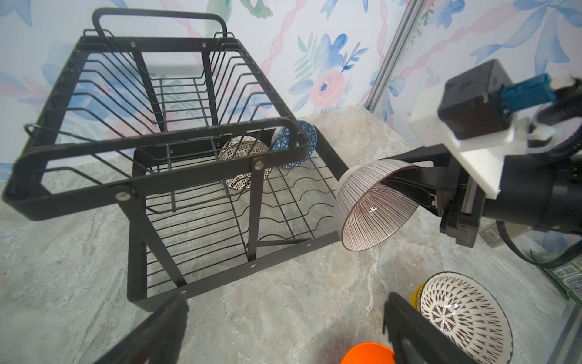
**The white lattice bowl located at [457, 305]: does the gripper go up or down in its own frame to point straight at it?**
down

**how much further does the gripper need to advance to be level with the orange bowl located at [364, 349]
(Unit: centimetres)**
8.7 centimetres

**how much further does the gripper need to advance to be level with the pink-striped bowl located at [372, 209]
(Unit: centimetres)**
17.0 centimetres

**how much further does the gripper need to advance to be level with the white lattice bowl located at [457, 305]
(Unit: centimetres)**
14.3 centimetres

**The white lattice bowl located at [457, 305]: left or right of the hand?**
right

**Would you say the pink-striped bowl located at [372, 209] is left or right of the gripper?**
right

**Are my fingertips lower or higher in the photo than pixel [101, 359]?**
higher

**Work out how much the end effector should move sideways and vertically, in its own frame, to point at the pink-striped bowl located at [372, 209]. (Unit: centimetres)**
12.0 centimetres to the right, 6.1 centimetres down

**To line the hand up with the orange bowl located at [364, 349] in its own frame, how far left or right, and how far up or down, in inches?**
4.2 inches to the right, 8.4 inches down

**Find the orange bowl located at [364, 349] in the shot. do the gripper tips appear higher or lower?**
higher

